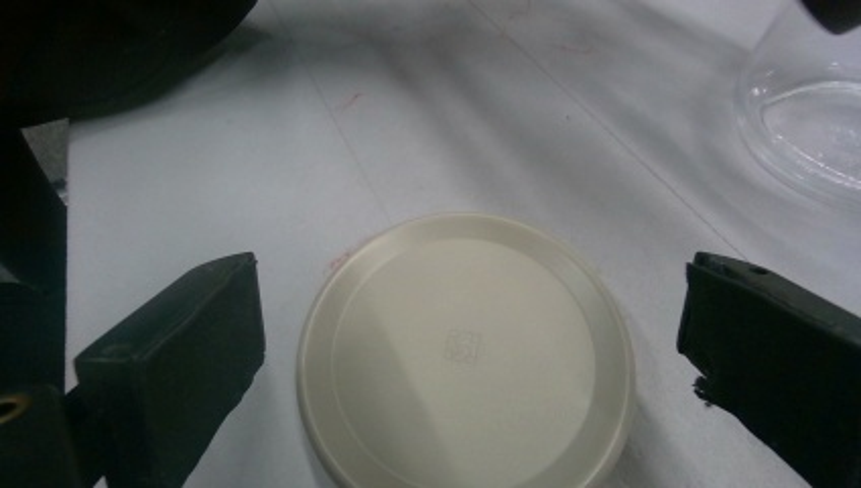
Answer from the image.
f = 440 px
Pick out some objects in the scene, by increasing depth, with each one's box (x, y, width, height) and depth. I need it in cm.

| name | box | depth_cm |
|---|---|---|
| beige round plate | [299, 214, 335, 274] | 10.7 |
| clear plastic container | [735, 0, 126, 209] | 17.6 |

